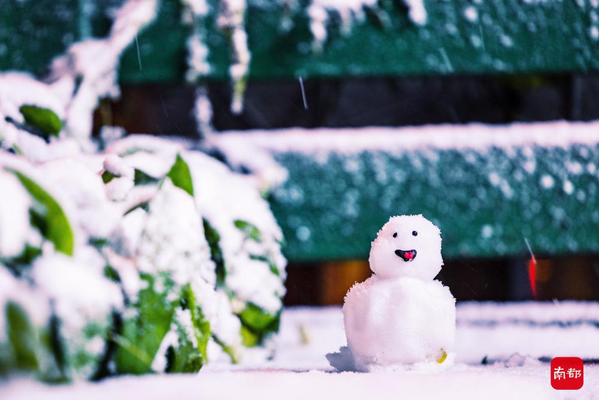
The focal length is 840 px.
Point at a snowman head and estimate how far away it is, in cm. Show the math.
Position in the image: (407, 249)
Endpoints: (370, 256), (440, 241)
Span in pixels = sqrt((440 - 370)^2 + (256 - 241)^2) = 72 px
Actual span: about 5.6 cm
Depth = focal length * actual span / span in pixels = 840 * 5.6 / 72 = 65.3 cm
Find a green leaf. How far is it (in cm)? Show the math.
Position in the image: (145, 328)
Endpoints: (127, 373), (164, 277)
Span in pixels = sqrt((164 - 127)^2 + (373 - 277)^2) = 103 px
Actual span: about 7.4 cm
Depth = focal length * actual span / span in pixels = 840 * 7.4 / 103 = 60.3 cm
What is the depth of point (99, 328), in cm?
58.4
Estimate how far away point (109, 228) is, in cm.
61.8
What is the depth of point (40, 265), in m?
0.560
